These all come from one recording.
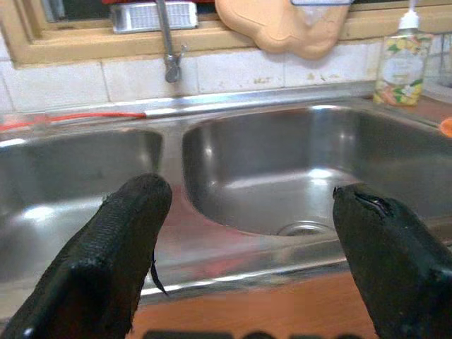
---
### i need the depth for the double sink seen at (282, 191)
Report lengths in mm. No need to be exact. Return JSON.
{"result_mm": 550}

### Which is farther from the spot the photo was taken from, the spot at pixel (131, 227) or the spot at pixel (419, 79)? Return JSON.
{"result": "spot at pixel (419, 79)"}

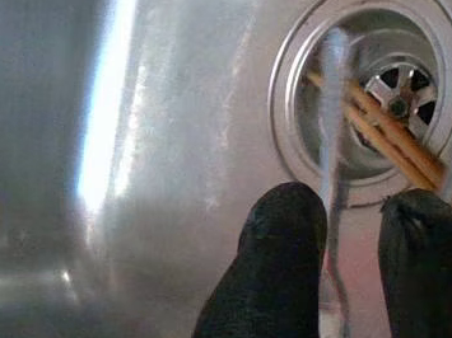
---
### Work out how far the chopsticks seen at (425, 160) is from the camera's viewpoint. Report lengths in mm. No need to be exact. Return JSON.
{"result_mm": 200}

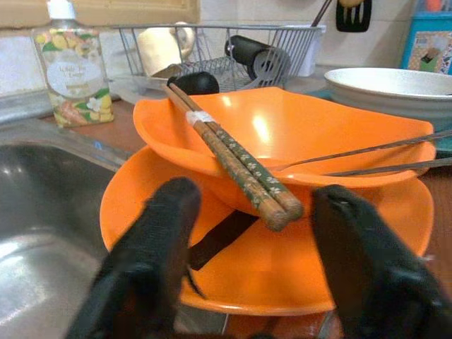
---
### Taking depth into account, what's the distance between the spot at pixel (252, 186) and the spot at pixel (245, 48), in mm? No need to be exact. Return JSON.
{"result_mm": 535}

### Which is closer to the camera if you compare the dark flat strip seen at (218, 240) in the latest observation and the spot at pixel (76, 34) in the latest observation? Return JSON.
{"result": "dark flat strip seen at (218, 240) in the latest observation"}

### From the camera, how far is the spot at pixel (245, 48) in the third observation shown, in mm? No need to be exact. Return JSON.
{"result_mm": 572}

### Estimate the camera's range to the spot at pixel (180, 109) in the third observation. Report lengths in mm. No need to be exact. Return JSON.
{"result_mm": 197}

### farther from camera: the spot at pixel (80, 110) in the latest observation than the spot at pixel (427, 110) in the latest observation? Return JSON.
{"result": true}

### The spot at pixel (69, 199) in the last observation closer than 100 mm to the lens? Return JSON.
{"result": false}

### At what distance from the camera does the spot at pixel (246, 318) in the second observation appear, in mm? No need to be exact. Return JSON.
{"result_mm": 63}

